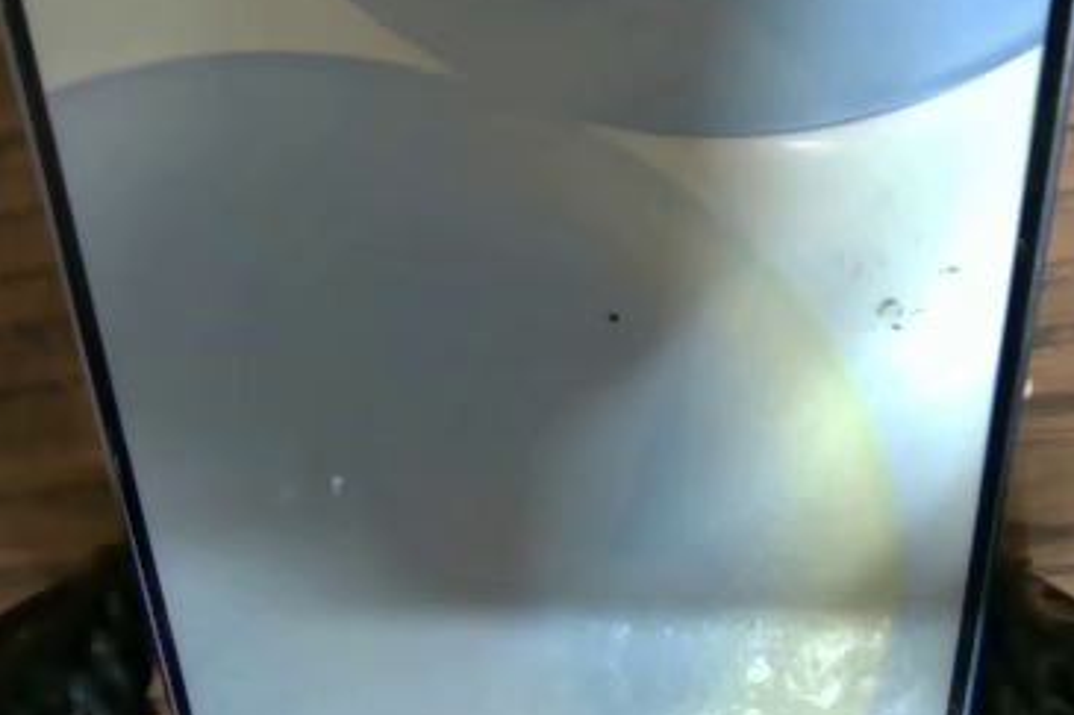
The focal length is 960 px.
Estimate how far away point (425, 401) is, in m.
0.079
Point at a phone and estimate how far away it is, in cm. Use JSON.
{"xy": [545, 86], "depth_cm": 6.9}
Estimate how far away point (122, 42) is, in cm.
6.9
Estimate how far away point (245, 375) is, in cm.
7.8
